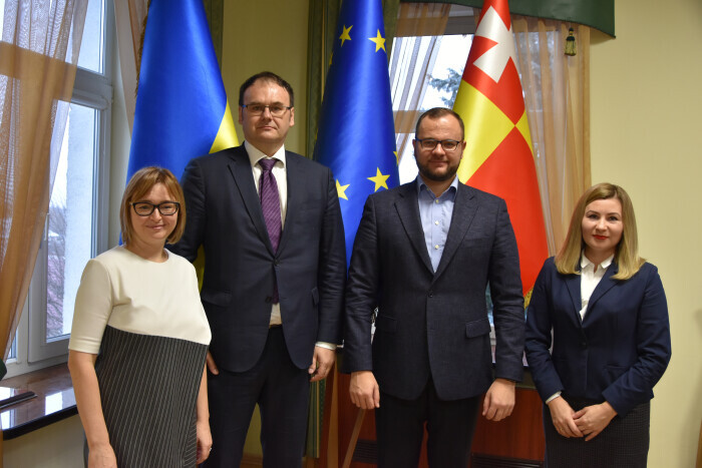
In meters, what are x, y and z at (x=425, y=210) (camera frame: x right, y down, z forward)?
(0.23, -0.07, 1.83)

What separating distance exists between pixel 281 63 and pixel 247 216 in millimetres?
1641

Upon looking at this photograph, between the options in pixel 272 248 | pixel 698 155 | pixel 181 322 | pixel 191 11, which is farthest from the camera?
pixel 698 155

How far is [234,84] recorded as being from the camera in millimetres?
3184

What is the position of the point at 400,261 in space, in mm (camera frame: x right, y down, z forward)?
(149, 81, 1772)

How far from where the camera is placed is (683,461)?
9.29ft

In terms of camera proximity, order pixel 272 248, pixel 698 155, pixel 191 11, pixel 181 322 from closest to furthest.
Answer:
pixel 181 322 < pixel 272 248 < pixel 191 11 < pixel 698 155

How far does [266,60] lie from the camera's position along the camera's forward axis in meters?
3.17

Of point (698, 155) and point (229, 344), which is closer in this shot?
point (229, 344)

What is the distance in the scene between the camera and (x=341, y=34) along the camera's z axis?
2.56 metres

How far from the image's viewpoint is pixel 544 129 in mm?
2875

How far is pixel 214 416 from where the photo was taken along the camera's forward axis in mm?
1741

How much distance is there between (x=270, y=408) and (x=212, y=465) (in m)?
0.24

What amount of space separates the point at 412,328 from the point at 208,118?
112 centimetres

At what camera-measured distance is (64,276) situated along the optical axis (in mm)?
2688

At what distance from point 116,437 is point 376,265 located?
852 millimetres

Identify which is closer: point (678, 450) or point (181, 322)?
point (181, 322)

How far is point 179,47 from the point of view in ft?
7.36

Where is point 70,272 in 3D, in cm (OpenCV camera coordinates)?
(-129, 18, 272)

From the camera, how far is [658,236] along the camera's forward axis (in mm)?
2852

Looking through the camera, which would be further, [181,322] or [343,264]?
[343,264]

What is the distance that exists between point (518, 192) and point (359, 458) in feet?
4.66

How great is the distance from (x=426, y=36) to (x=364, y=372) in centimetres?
192
